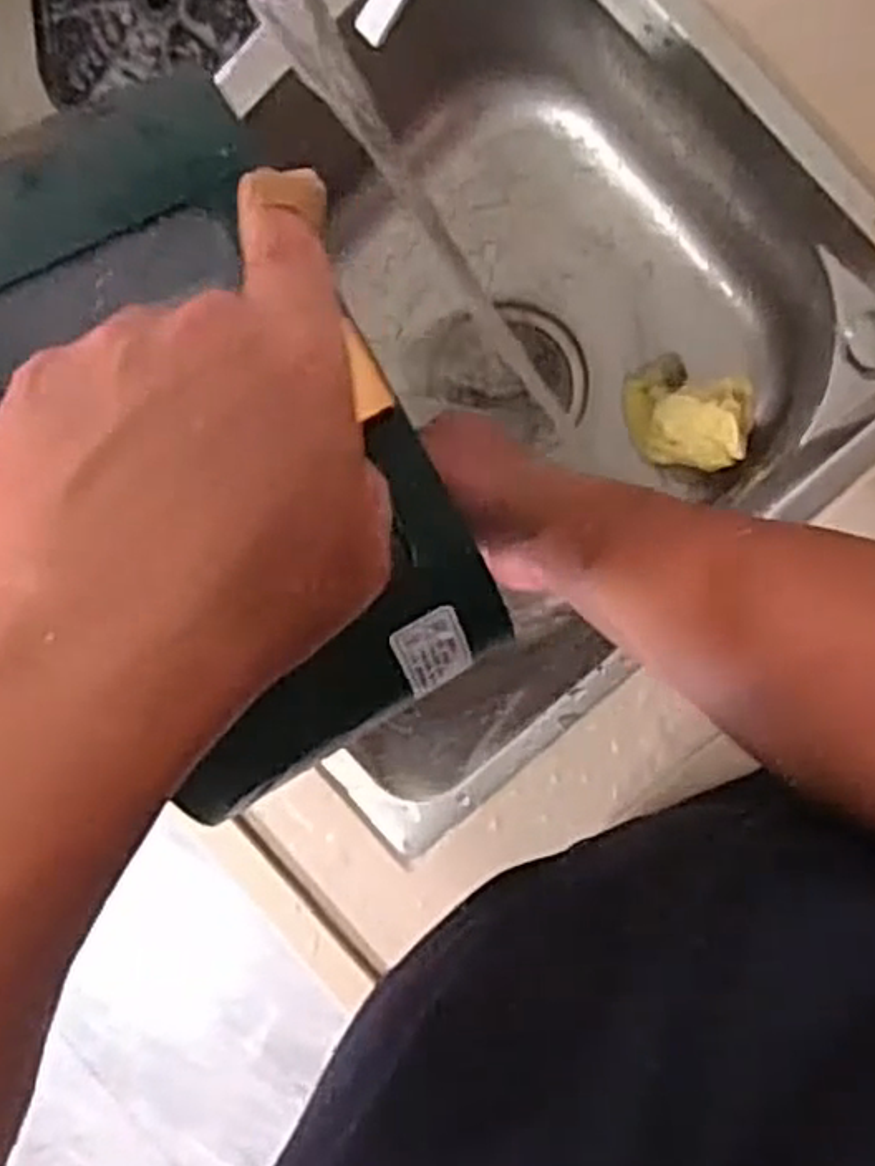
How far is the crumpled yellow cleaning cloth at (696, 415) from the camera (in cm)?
69.0
